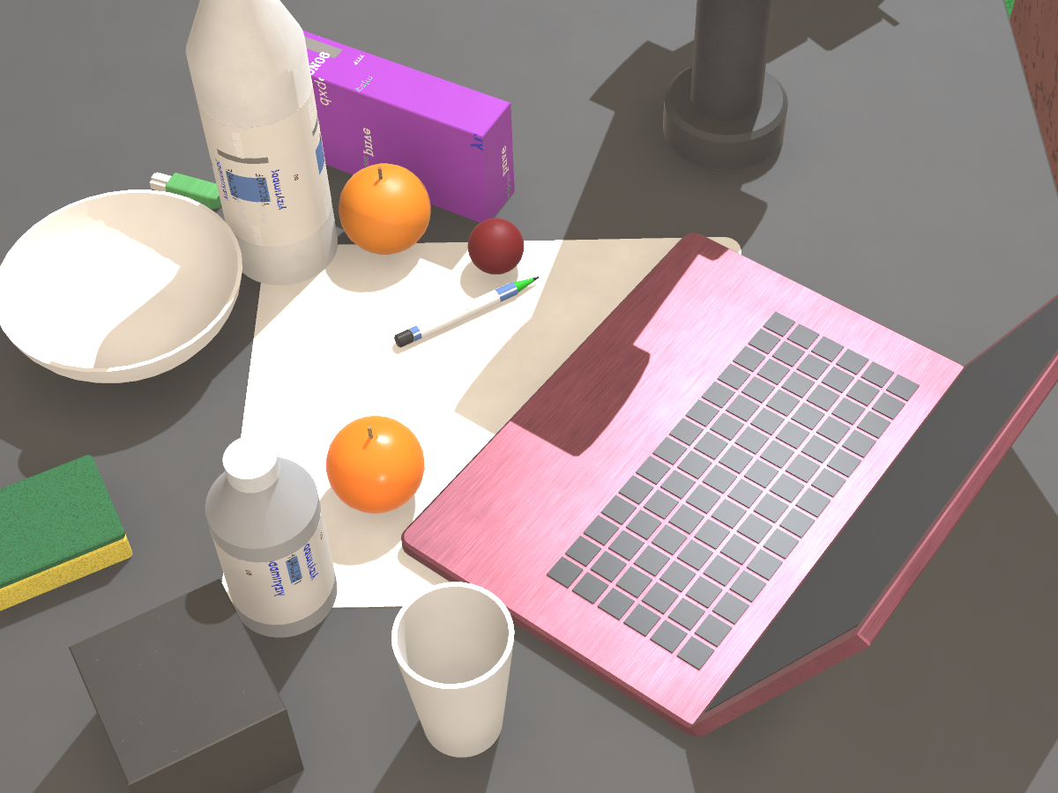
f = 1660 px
the ball near (x=495, y=246) camera range (m): 1.154
estimated depth of the box near (x=413, y=127) (m): 1.176
Euclidean the bottle near (x=271, y=540)–the box near (x=413, y=127) (m): 0.374
camera range to the bottle near (x=271, y=540) (m): 0.926
camera range to the bowl near (x=120, y=285) (m): 1.181
distance camera to the point at (x=433, y=511) (m): 1.043
